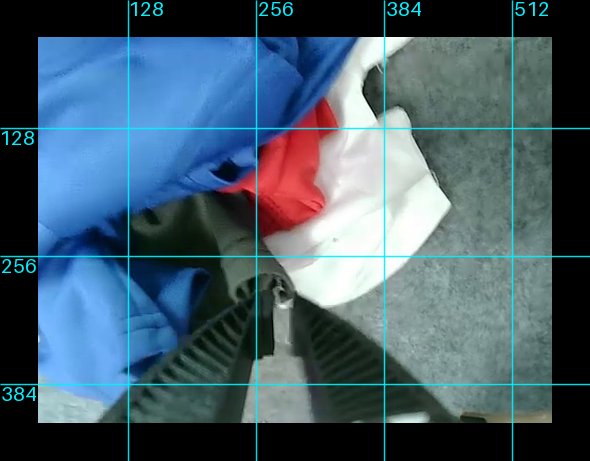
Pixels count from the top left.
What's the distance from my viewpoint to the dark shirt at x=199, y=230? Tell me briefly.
Maybe 19.8 centimetres.
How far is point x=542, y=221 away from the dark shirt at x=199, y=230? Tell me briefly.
Looks like 17.4 centimetres.
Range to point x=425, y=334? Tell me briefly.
I'd estimate 23.5 centimetres.
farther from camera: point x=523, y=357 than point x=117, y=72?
yes
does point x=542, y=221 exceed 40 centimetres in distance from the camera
no
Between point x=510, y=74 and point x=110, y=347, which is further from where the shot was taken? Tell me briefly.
The more distant is point x=510, y=74.
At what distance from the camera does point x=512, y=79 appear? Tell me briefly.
It's about 21.6 centimetres away.
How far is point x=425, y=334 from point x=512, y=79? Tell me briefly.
Somewhere around 14.2 centimetres.
